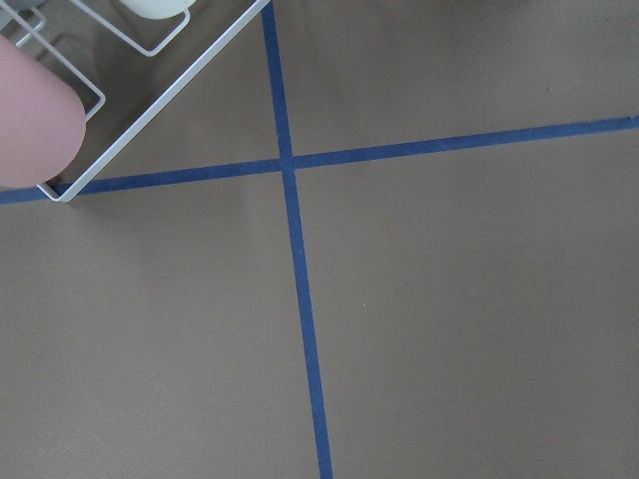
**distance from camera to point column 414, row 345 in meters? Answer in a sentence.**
The image puts point column 414, row 345 at a depth of 0.358 metres.

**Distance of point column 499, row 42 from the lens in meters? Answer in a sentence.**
Looking through the camera, point column 499, row 42 is about 0.353 metres away.

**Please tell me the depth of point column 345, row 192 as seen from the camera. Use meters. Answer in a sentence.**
The image puts point column 345, row 192 at a depth of 0.355 metres.

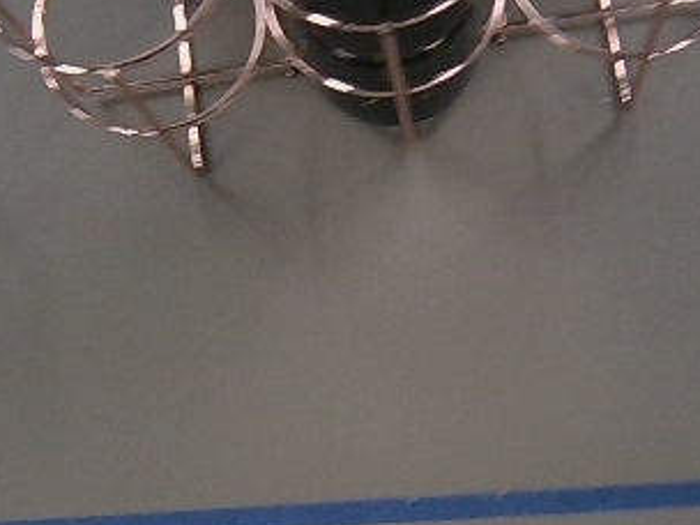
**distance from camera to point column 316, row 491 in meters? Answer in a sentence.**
The image puts point column 316, row 491 at a depth of 0.412 metres.

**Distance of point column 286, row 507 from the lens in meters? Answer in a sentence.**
Looking through the camera, point column 286, row 507 is about 0.412 metres away.

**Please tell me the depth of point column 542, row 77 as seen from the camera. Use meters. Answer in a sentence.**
The image puts point column 542, row 77 at a depth of 0.437 metres.

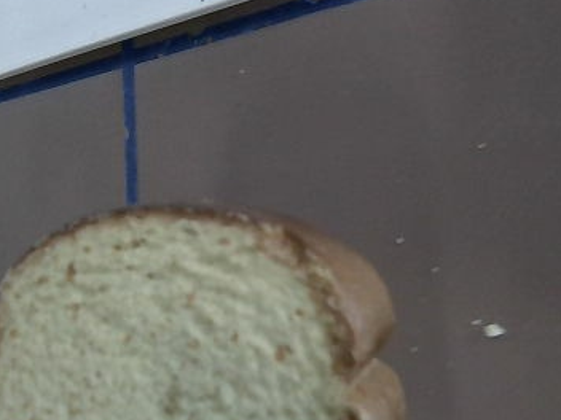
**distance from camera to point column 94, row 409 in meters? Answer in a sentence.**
The image puts point column 94, row 409 at a depth of 0.161 metres.

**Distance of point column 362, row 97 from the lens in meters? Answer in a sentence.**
Looking through the camera, point column 362, row 97 is about 0.355 metres away.

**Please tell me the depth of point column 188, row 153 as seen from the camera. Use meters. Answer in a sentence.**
The image puts point column 188, row 153 at a depth of 0.413 metres.

